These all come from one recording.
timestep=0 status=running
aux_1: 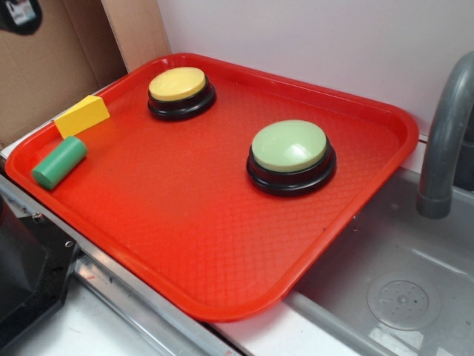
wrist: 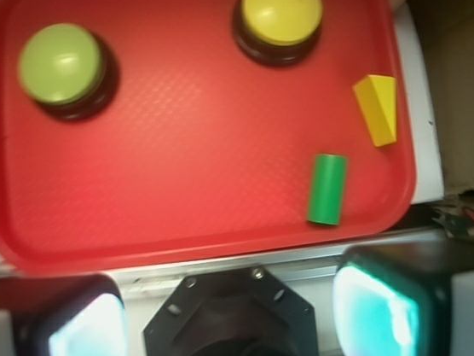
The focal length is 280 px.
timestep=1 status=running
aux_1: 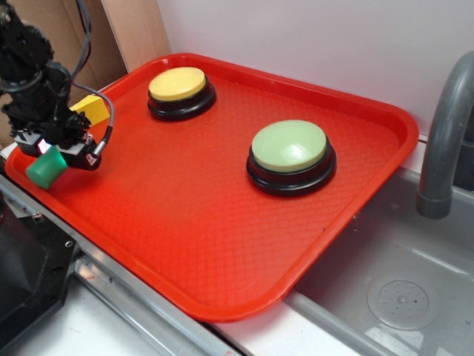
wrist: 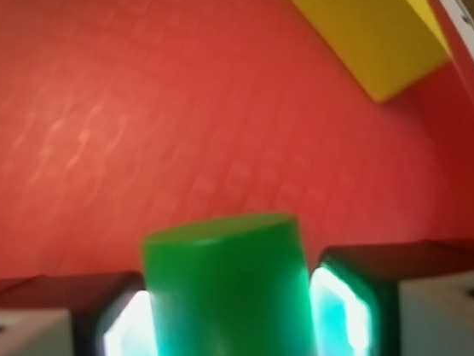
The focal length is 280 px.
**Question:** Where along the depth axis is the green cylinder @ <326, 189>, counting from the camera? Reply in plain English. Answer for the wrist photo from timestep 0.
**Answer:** 25.8 cm or so.

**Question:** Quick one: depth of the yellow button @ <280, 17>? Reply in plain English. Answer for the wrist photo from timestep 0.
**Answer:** Around 25.8 cm.

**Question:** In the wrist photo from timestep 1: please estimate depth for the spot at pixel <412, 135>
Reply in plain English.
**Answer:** The depth is 10.2 cm.

